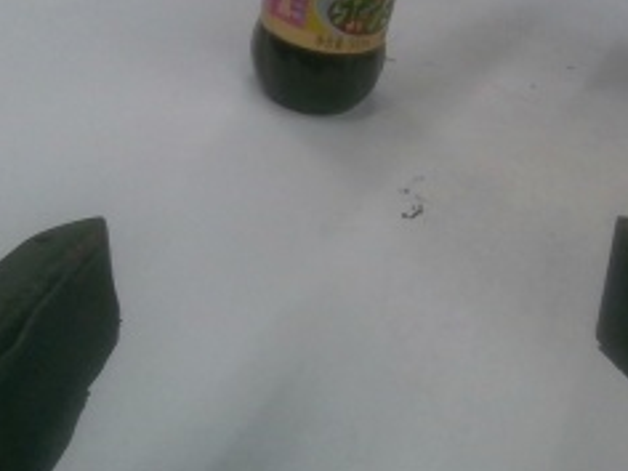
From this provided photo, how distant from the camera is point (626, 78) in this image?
0.38 meters

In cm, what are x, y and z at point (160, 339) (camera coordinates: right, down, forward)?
(-4.7, 3.2, 17.7)

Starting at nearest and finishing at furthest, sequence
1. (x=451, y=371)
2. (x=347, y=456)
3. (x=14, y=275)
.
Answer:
1. (x=14, y=275)
2. (x=347, y=456)
3. (x=451, y=371)

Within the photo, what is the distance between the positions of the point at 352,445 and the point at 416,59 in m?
0.24

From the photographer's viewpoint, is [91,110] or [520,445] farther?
[91,110]

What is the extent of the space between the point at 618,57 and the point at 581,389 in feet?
0.97

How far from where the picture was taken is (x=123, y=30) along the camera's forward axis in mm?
304

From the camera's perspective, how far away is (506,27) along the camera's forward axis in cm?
40.0

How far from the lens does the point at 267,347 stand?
183 millimetres

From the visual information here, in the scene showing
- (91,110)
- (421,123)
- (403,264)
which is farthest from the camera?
(421,123)

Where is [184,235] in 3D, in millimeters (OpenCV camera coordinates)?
(-47, 0, 209)

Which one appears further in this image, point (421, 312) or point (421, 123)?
point (421, 123)

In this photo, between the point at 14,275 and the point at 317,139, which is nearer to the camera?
the point at 14,275

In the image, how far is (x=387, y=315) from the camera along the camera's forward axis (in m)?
0.20

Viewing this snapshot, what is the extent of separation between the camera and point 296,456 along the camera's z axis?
0.16m

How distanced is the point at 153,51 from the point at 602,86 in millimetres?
273

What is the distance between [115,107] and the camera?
254 millimetres

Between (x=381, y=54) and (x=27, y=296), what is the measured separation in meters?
0.23

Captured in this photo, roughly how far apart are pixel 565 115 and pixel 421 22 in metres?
0.12

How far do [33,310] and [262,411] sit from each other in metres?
0.11

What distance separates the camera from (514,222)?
0.25m

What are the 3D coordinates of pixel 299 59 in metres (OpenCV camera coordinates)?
(-0.007, -0.079, 0.255)

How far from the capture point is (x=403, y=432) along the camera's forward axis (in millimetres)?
171
